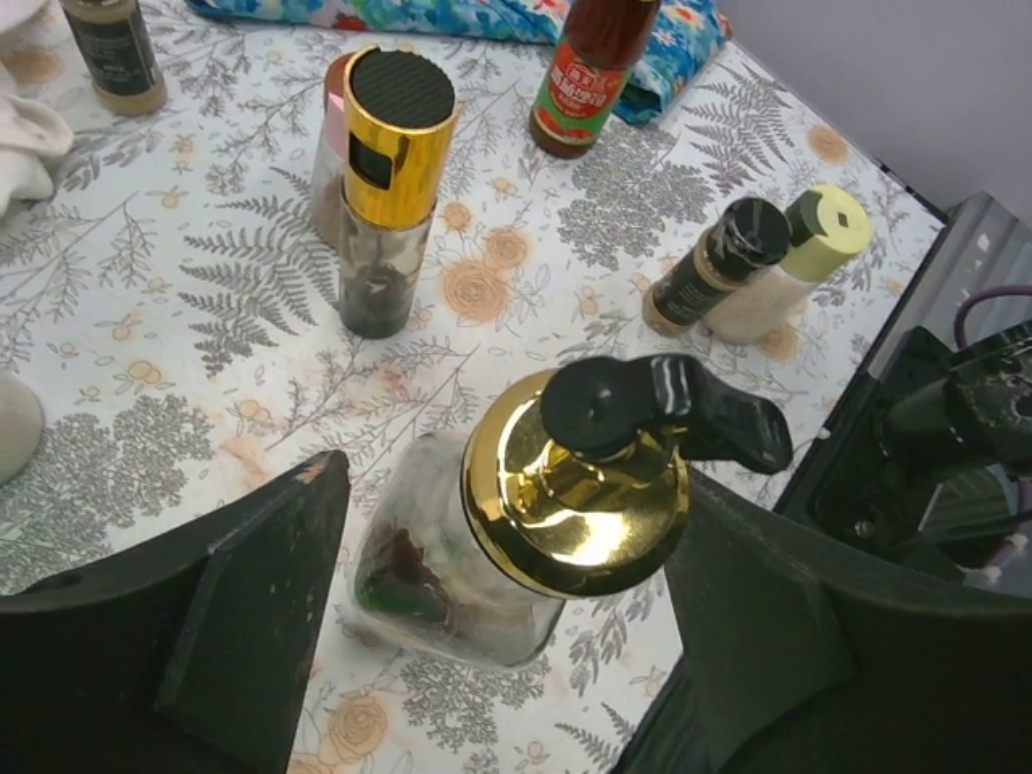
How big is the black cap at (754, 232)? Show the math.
True size ≈ 4.6 cm
Edges: (717, 269), (778, 209)
Size in the image = √((778 - 717)² + (269 - 209)²) = 86 px
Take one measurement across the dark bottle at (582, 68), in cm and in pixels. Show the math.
True size ≈ 4.8 cm
Edges: (553, 57), (624, 84)
Size in the image = √((624 - 553)² + (84 - 57)²) = 76 px
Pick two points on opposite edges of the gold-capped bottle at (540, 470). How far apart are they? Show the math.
True size ≈ 3.3 cm
Edges: (493, 402), (625, 590)
Size in the image = √((625 - 493)² + (590 - 402)²) = 230 px
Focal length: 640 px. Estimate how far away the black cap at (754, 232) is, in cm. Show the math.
Depth = focal length × true size / size in the image = 640 × 4.6 / 86 = 34.2 cm
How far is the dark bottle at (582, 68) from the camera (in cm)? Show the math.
Depth = focal length × true size / size in the image = 640 × 4.8 / 76 = 40.4 cm
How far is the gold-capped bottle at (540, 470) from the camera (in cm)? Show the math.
Depth = focal length × true size / size in the image = 640 × 3.3 / 230 = 9.2 cm
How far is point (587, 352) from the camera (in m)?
0.408
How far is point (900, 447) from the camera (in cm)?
42.0
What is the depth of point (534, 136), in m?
0.455
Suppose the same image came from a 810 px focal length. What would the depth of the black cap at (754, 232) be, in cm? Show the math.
Depth = focal length × true size / size in the image = 810 × 4.6 / 86 = 43.3 cm
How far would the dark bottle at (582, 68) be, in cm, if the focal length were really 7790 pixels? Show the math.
Depth = focal length × true size / size in the image = 7790 × 4.8 / 76 = 492.0 cm
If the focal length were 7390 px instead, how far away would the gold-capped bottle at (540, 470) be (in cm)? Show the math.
Depth = focal length × true size / size in the image = 7390 × 3.3 / 230 = 106.0 cm
